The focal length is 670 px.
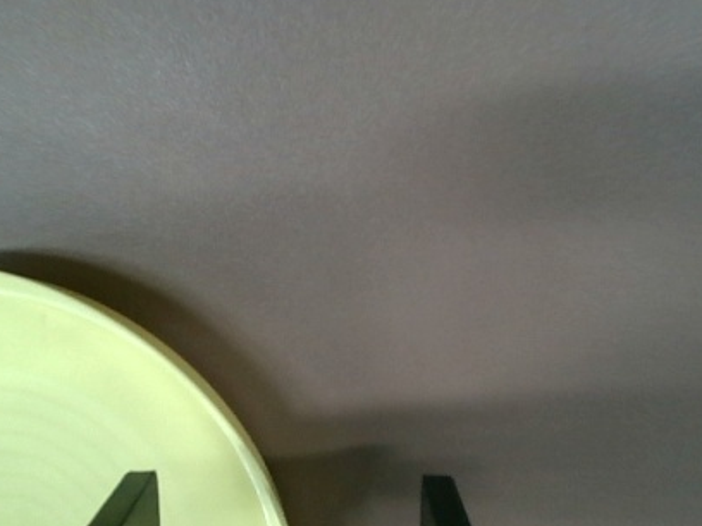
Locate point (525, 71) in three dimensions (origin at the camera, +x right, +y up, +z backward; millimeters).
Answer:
(39, 43, -150)

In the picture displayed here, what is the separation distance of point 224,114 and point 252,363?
2.52 inches

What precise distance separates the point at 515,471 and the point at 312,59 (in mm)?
115

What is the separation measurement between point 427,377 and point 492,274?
0.102 feet

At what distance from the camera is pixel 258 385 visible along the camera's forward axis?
0.575ft

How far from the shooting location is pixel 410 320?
0.166m

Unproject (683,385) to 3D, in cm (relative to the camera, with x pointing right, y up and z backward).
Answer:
(8.0, -3.0, -16.1)

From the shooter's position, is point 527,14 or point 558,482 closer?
point 527,14

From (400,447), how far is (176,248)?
7.8 cm

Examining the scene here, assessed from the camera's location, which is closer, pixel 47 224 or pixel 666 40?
pixel 666 40

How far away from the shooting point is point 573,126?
15.1 centimetres

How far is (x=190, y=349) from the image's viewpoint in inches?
6.91

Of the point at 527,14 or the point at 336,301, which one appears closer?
the point at 527,14

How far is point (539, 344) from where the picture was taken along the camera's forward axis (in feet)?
0.536

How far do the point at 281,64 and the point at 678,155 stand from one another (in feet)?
0.304

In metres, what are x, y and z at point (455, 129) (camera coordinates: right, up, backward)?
(0.024, 0.031, -0.154)

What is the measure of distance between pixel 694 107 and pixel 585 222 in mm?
34

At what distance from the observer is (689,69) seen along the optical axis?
0.477 feet

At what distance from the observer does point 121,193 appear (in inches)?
6.61

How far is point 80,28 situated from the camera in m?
0.160

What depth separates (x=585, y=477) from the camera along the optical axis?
0.557 ft
